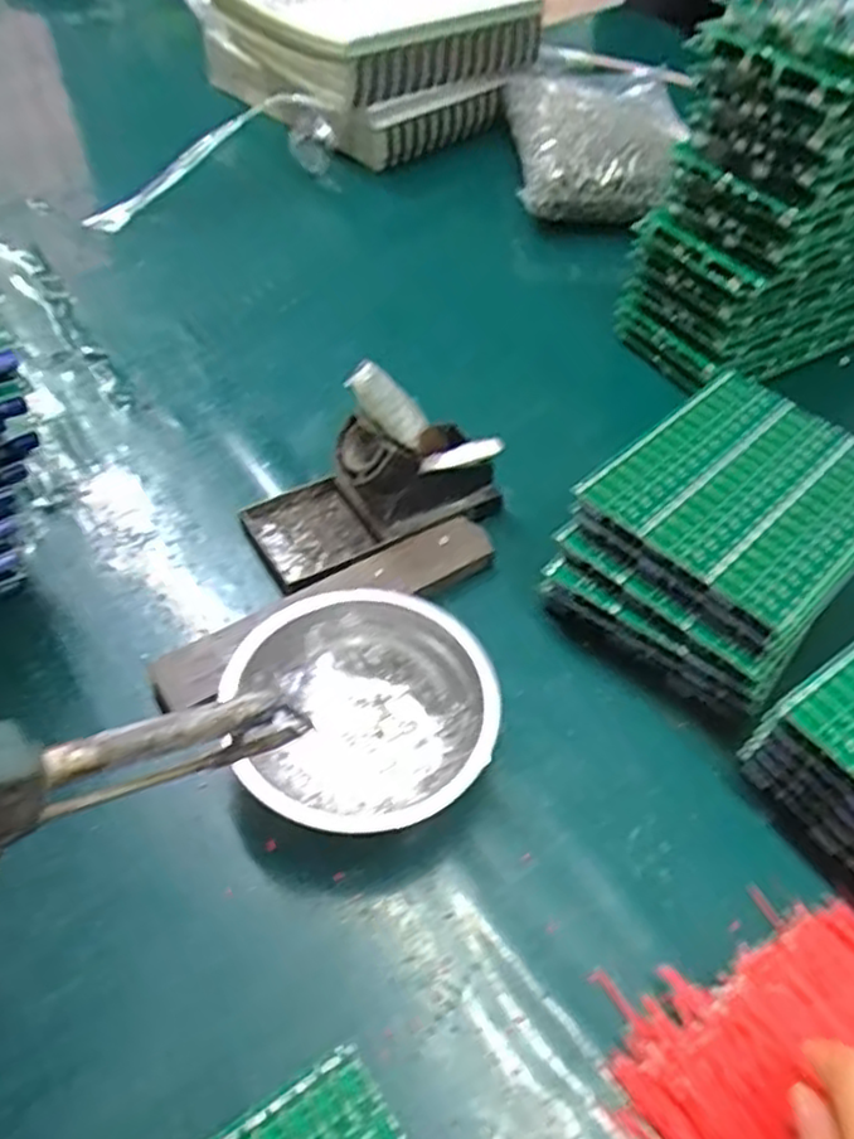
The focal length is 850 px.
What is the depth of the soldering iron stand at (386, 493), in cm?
49.8
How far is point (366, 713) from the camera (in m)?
0.390
